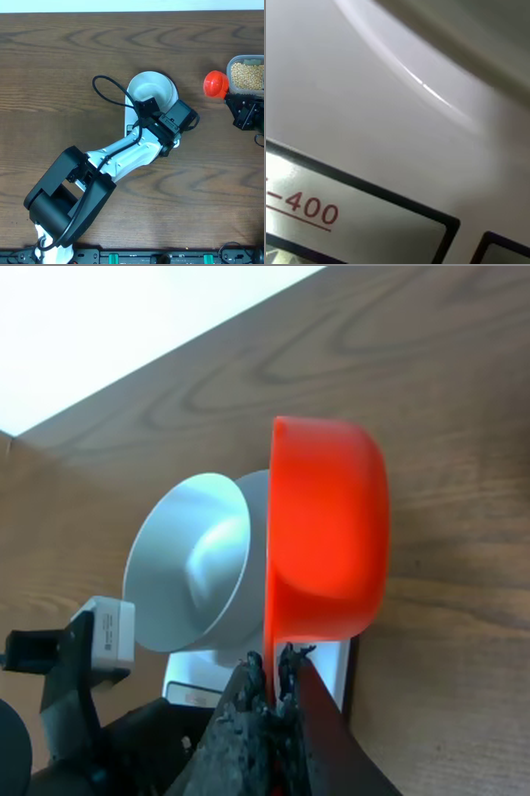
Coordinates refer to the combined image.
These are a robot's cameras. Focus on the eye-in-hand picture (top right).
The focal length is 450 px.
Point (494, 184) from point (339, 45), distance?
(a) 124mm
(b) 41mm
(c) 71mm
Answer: b
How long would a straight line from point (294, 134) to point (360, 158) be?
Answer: 13mm
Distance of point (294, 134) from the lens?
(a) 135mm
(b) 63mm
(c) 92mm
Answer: c
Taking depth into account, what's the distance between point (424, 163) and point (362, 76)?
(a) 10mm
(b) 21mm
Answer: b
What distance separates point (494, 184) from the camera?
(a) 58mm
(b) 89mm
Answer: b
